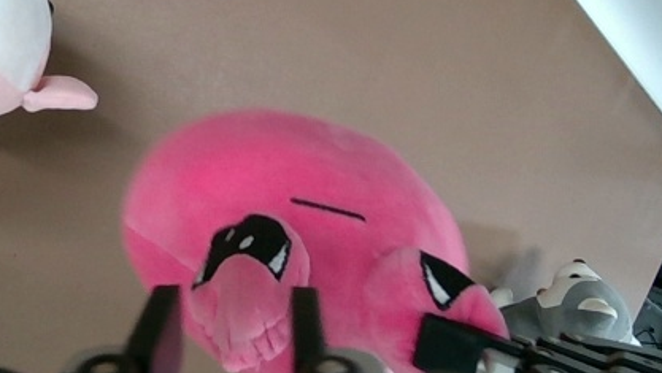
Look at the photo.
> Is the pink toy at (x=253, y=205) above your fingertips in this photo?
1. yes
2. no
1.
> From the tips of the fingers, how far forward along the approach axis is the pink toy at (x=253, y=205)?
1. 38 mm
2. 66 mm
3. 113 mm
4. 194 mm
3.
